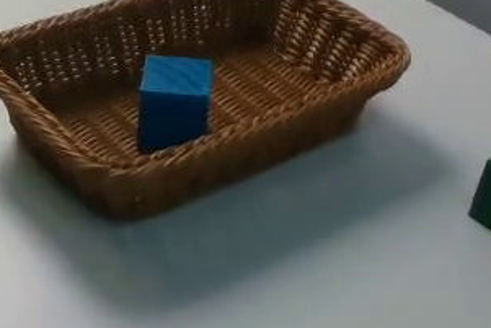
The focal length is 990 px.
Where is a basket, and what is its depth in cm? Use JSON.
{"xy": [101, 162], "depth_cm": 63.1}
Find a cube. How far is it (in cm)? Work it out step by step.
Pixel: (176, 98)
Edge pixels: (141, 102), (210, 107)
Size in the image = sqrt((210 - 141)^2 + (107 - 102)^2) = 69 px
Physical size ≈ 4.9 cm
Depth = focal length * physical size / size in the image = 990 * 4.9 / 69 = 70.3 cm
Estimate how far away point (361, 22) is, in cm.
78.6
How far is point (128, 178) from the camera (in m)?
0.63
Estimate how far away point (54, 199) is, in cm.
70.1
